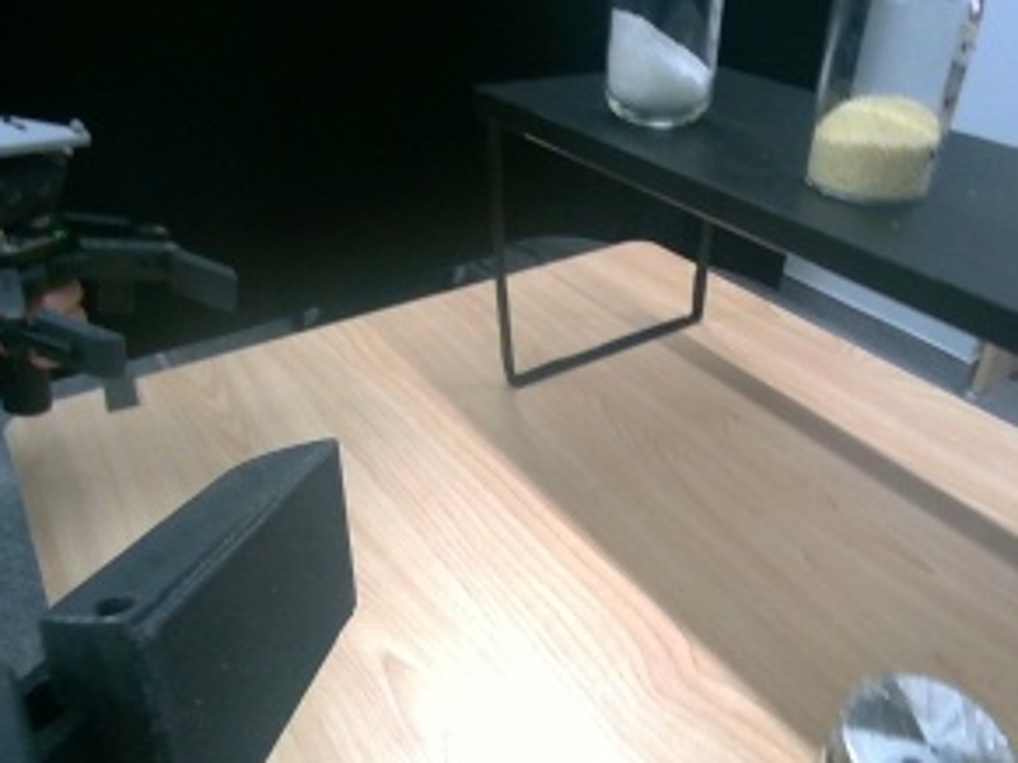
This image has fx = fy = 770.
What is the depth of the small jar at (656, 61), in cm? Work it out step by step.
Physical size ≈ 5.9 cm
Edges: (611, 58), (715, 67)
Size in the image = √((715 - 611)² + (67 - 58)²) = 104 px
Distance from the camera = focal length × physical size / size in the image = 770 × 5.9 / 104 = 43.7 cm
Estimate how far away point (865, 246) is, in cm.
29.9
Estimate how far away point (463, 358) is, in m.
0.709
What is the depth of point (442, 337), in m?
0.742
